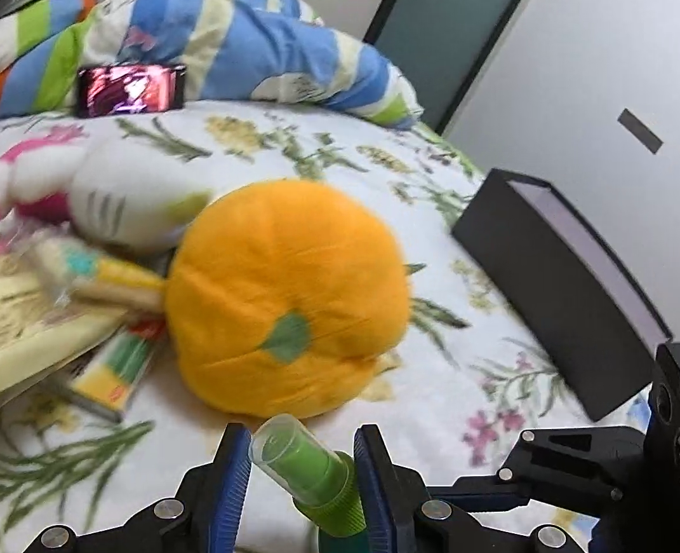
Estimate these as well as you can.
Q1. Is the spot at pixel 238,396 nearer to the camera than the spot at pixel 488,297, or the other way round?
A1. The spot at pixel 238,396

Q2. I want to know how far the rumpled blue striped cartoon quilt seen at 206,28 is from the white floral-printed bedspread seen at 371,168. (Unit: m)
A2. 0.317 meters

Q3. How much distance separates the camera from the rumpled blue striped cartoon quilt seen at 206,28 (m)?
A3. 0.455 meters

